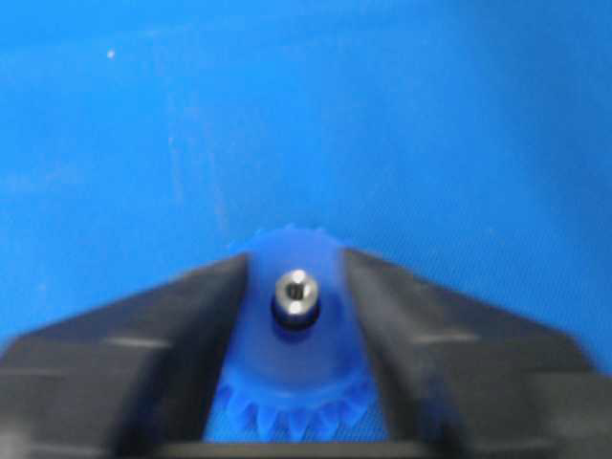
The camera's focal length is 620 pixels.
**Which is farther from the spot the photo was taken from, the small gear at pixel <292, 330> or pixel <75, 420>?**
The small gear at pixel <292, 330>

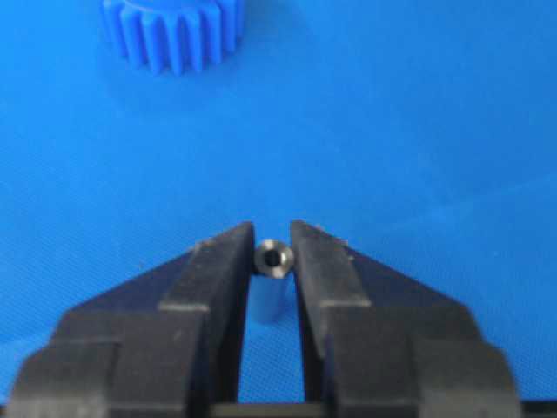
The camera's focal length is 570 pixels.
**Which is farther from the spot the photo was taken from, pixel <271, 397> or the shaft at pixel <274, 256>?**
Pixel <271, 397>

